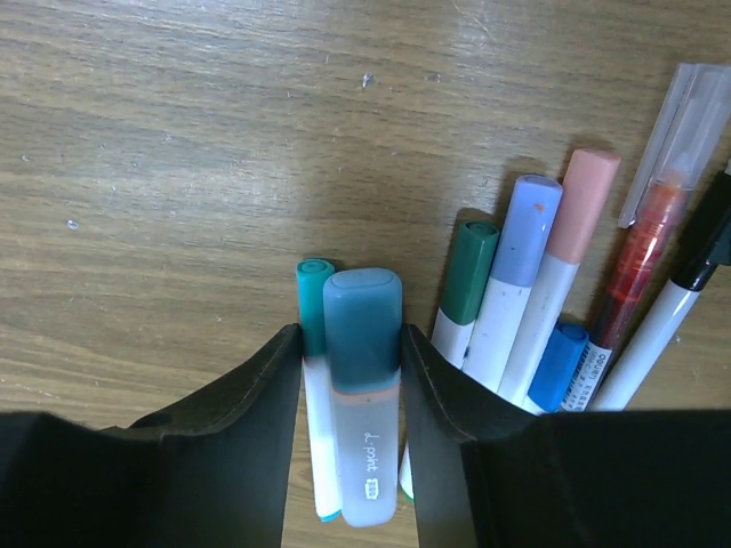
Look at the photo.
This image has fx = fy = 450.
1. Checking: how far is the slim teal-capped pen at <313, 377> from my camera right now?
The depth is 15 centimetres.
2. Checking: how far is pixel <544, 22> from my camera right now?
The depth is 11 centimetres.
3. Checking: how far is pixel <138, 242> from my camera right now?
The depth is 14 centimetres.
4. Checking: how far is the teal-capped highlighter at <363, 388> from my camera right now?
The depth is 15 centimetres.
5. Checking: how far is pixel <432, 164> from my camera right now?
The depth is 13 centimetres.
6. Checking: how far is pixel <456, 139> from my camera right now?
The depth is 12 centimetres.
